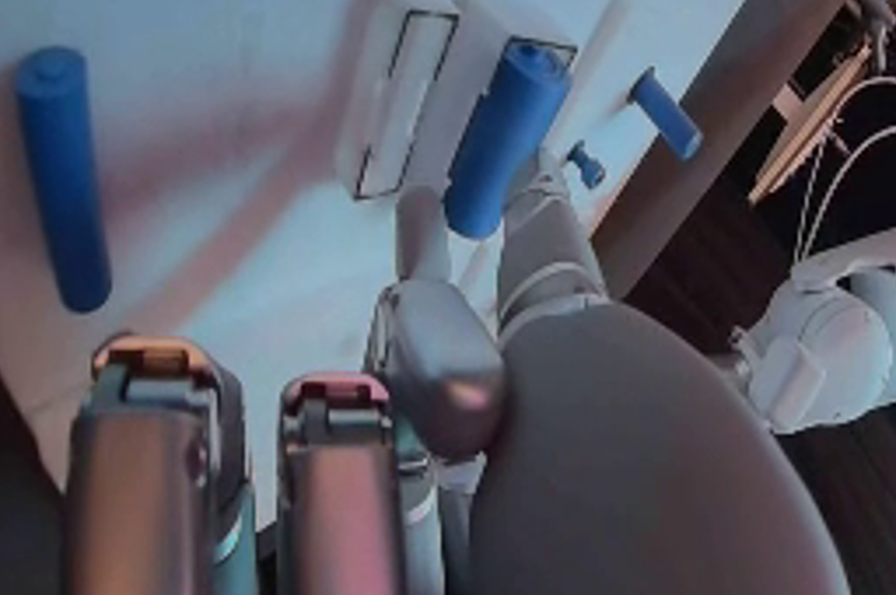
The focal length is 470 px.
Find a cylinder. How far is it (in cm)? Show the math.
Pixel: (502, 134)
Edge pixels: (470, 121), (533, 152)
Size in the image = sqrt((533 - 470)**2 + (152 - 121)**2) = 70 px
Real size ~ 2.3 cm
Depth = focal length * real size / size in the image = 470 * 2.3 / 70 = 15.4 cm
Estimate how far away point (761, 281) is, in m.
1.933
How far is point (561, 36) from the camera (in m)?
0.152
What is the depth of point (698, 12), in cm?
24.3
